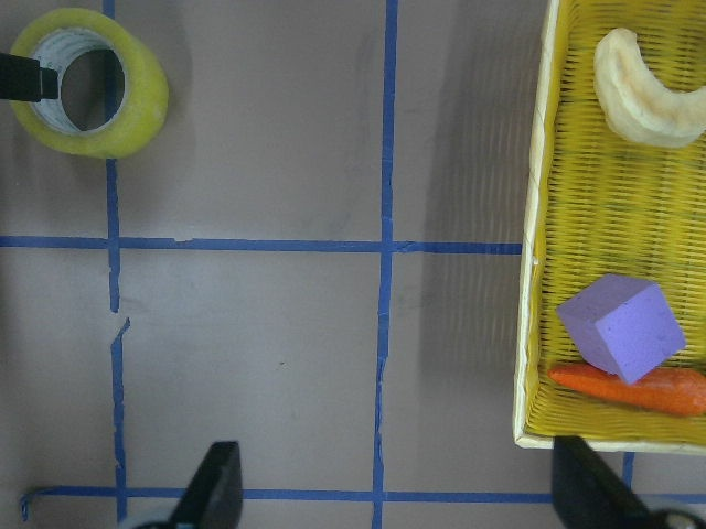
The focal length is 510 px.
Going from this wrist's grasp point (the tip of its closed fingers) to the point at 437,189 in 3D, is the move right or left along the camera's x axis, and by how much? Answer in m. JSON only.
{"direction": "right", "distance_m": 0.061}

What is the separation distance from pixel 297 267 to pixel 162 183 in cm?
13.9

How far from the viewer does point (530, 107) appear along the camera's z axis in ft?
1.454

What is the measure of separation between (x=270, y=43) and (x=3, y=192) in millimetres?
271

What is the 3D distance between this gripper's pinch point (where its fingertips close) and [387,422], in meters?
0.331

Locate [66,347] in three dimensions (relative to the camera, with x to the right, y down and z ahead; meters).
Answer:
(-0.265, 0.075, 0.470)

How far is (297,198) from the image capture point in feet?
1.486

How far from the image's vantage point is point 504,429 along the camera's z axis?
0.479m

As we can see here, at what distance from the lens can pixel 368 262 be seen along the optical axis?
0.460 meters

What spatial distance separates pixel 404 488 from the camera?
487mm

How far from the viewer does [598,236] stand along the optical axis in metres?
0.449

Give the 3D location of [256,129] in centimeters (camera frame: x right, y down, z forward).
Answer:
(-8.5, -11.9, 44.5)

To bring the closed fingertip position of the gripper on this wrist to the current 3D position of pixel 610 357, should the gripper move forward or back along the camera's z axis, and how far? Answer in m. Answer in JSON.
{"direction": "forward", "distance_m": 0.240}

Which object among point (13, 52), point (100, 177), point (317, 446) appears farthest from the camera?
point (317, 446)

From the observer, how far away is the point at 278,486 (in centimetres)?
48.7

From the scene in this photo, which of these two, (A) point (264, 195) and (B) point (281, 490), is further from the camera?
(B) point (281, 490)

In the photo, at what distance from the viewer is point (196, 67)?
440 millimetres

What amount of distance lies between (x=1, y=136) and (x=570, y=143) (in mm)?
497

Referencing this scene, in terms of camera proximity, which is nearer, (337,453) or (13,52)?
(13,52)

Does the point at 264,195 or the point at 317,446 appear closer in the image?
the point at 264,195

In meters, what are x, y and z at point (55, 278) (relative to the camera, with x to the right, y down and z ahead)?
(-0.270, 0.011, 0.462)

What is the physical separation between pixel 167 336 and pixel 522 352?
0.310 meters

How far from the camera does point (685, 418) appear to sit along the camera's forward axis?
0.442 metres

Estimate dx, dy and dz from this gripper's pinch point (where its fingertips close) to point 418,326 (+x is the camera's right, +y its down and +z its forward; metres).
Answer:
(0.046, -0.002, 0.307)

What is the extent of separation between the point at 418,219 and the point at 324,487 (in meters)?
0.268

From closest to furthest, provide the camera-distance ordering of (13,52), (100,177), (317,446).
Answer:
(13,52)
(100,177)
(317,446)

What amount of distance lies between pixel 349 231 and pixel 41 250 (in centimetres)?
27.7
